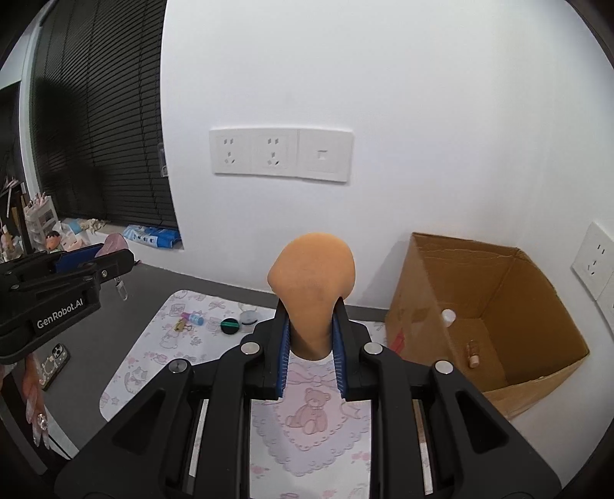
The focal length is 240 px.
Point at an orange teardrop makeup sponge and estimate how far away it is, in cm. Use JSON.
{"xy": [314, 271], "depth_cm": 11.5}
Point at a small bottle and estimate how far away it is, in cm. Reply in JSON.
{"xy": [472, 347], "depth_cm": 38.9}
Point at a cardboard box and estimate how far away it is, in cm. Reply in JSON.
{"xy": [506, 305], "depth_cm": 37.0}
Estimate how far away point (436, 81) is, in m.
0.267
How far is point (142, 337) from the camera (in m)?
0.407
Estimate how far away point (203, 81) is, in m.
0.327
